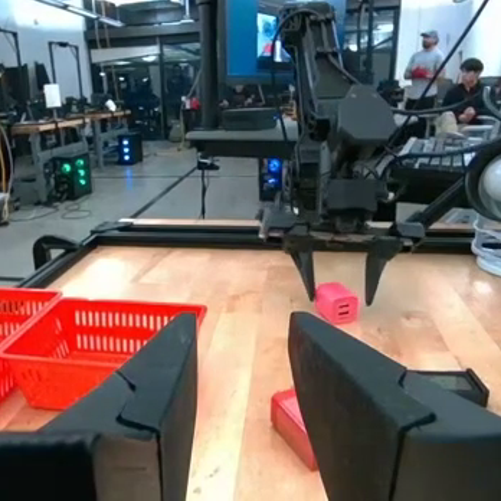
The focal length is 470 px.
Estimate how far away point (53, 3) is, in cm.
535.4
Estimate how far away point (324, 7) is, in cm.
65.3
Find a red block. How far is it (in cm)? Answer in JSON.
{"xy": [284, 406], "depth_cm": 33.9}
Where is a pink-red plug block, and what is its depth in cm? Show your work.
Pixel: (334, 300)
Edge pixels: (316, 303), (359, 303)
Apparent size = 359 - 316 = 43 px
Physical size: about 4.6 cm
Depth = focal length * physical size / apparent size = 470 * 4.6 / 43 = 50.3 cm
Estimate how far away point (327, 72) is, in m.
0.618
